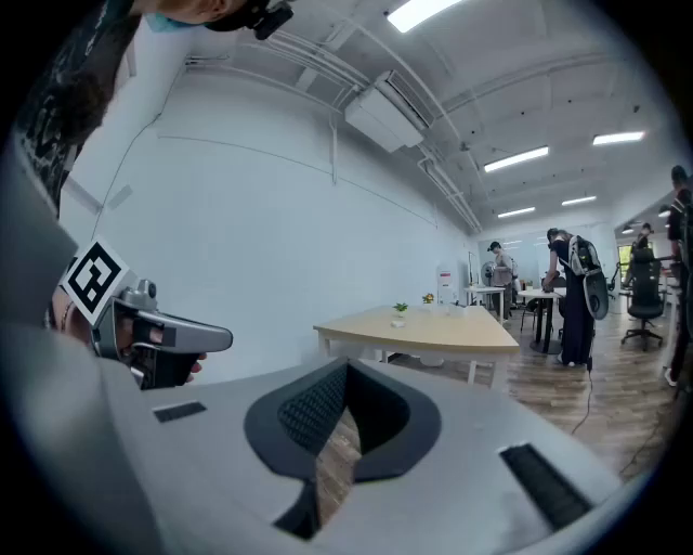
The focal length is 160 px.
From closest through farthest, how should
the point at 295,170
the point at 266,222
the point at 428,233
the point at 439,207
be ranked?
the point at 266,222
the point at 295,170
the point at 428,233
the point at 439,207

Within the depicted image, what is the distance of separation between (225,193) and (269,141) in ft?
2.31

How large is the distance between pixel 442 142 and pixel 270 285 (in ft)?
13.65

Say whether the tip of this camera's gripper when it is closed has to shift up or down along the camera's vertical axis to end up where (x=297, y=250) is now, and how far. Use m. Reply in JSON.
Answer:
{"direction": "up", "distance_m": 0.242}

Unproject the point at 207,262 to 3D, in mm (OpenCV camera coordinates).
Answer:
(-948, -71, 907)

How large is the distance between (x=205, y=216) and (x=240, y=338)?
0.91 meters

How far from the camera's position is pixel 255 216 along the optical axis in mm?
1135

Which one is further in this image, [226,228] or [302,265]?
[302,265]

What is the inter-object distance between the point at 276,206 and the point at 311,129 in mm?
1171

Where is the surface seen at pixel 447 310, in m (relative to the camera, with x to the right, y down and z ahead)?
(0.848, 0.314, 1.230)

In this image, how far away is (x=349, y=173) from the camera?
1.82 meters

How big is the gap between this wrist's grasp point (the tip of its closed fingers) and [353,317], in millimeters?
1195

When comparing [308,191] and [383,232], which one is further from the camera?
[383,232]

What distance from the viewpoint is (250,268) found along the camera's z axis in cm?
109.4

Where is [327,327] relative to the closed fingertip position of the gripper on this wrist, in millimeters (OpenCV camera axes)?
(-115, 286, 874)

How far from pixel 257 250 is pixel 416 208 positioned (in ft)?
9.23

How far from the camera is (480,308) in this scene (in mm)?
1122

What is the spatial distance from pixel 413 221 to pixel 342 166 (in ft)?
5.10

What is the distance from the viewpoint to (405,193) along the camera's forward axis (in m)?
2.65

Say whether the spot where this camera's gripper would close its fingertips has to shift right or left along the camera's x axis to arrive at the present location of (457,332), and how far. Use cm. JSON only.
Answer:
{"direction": "right", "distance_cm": 55.2}

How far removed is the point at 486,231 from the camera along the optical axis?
4809 millimetres

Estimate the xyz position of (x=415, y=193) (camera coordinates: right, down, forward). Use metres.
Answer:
(1.354, -1.587, 2.916)

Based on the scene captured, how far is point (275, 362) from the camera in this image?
1122 mm

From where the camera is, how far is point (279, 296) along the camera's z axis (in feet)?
3.98

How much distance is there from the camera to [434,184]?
3.80 metres

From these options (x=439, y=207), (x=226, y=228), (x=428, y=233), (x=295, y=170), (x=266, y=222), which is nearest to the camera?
(x=226, y=228)

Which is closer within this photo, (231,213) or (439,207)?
(231,213)
